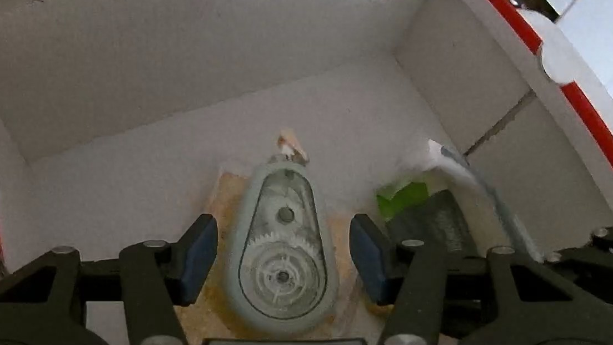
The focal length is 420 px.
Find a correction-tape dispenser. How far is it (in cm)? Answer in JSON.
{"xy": [283, 254], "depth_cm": 16.9}
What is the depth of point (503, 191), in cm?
25.6
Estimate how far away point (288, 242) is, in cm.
17.3
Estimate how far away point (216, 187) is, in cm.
21.8
